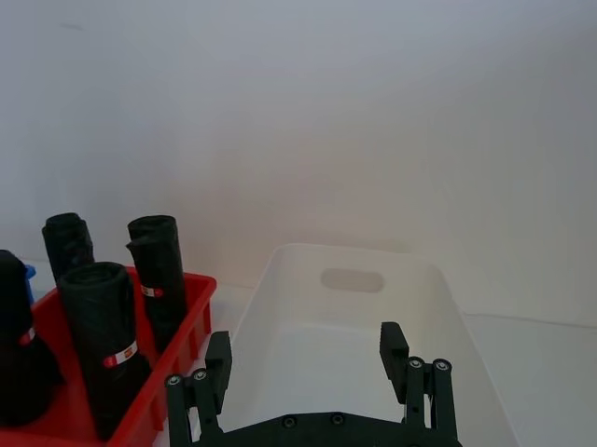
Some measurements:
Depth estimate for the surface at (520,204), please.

approx. 45.3 centimeters

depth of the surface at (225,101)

approx. 46.0 centimeters

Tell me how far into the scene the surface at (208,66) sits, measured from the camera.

approx. 44.5 centimeters

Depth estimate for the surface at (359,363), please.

approx. 42.4 centimeters

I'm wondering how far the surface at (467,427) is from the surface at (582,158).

approx. 33.5 centimeters

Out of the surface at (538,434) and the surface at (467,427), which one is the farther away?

the surface at (538,434)

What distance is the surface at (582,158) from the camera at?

approx. 41.8 centimeters

